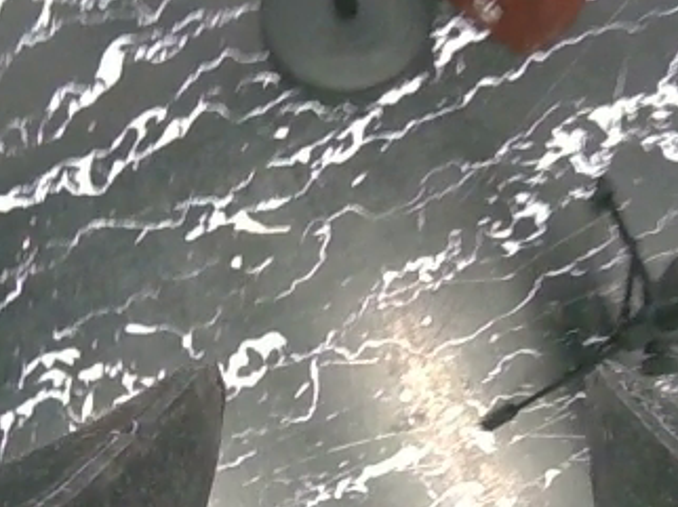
Q1. What is the fingertip distance to the round-base stand seen at (346, 15)? I need it in mm. Reply in plain English.
A1. I estimate 443 mm.

